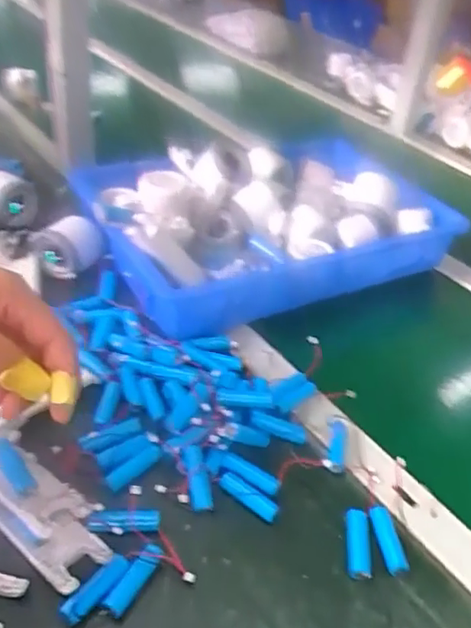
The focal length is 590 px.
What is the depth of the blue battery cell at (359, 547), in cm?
45.1
